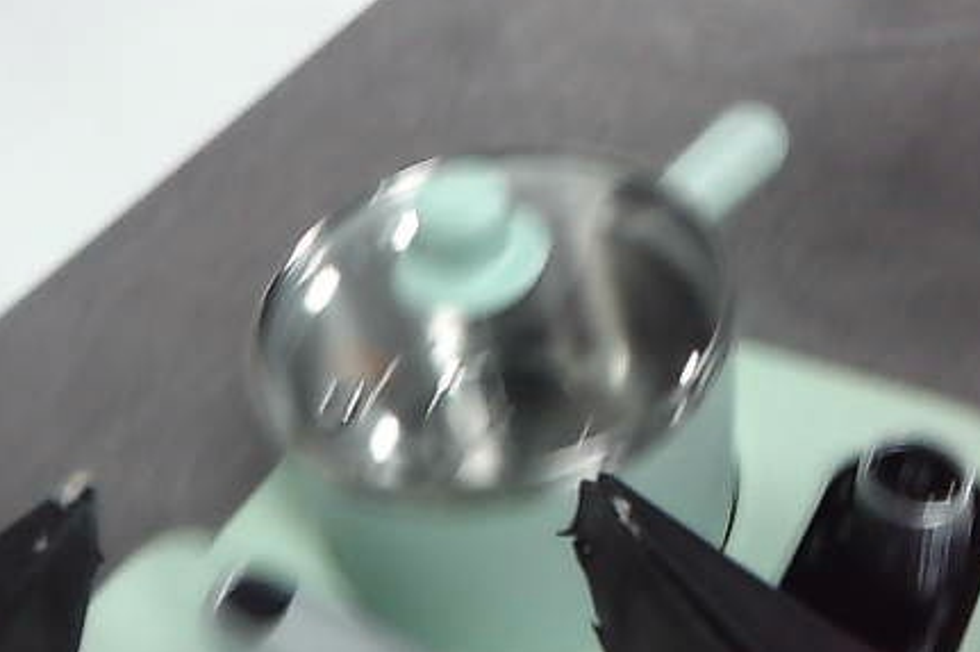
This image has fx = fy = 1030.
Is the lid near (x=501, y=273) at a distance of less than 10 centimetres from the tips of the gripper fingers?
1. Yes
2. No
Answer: 2
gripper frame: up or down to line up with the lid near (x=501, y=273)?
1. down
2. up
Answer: 1
